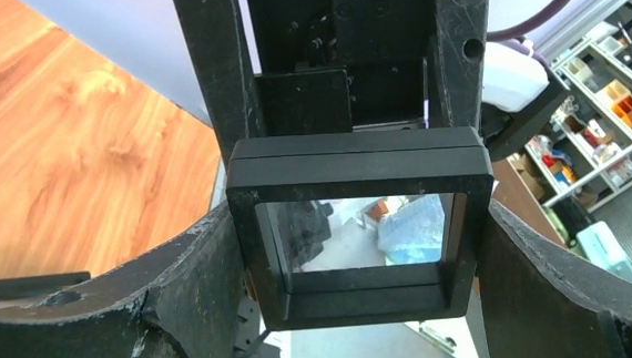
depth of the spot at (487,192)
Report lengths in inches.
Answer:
Roughly 4.7 in.
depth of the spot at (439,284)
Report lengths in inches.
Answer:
Roughly 6.4 in.
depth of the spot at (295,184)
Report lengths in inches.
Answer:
Roughly 4.7 in.
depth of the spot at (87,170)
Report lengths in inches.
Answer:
Roughly 20.7 in.
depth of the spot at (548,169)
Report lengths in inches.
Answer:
Roughly 172.0 in.
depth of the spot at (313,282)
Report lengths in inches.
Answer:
Roughly 6.6 in.
